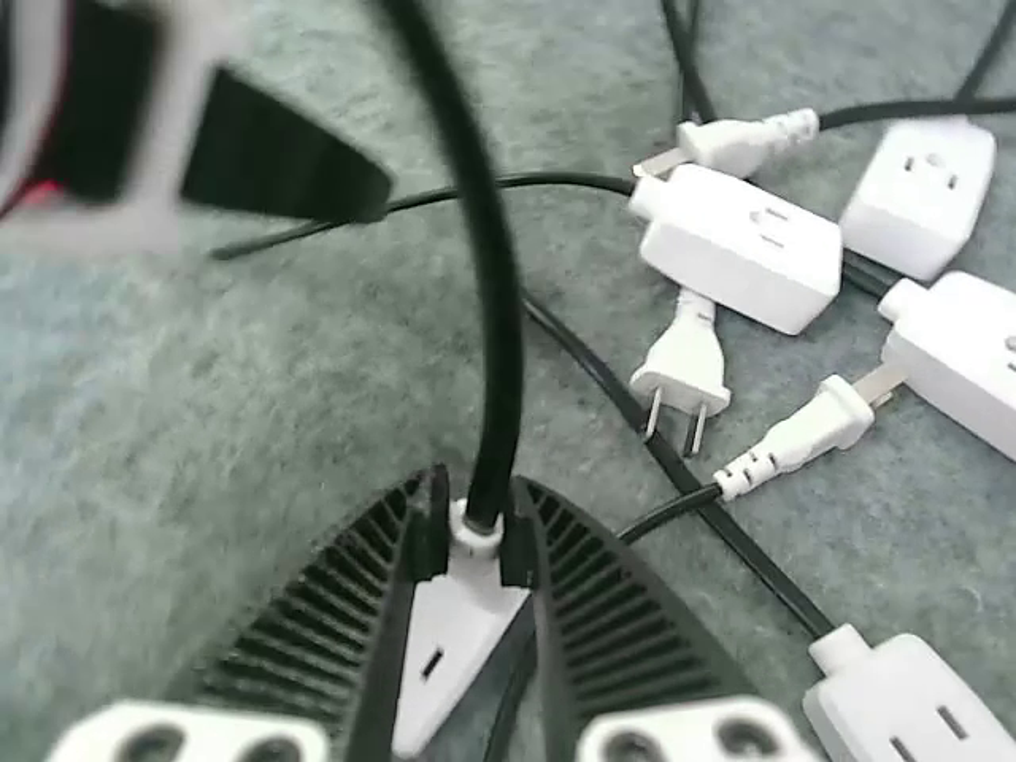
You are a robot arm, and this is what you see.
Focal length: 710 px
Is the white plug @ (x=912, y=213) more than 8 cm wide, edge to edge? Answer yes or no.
no
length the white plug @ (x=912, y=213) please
Approximately 5 cm.
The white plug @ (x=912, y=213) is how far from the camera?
It's roughly 19 cm from the lens.
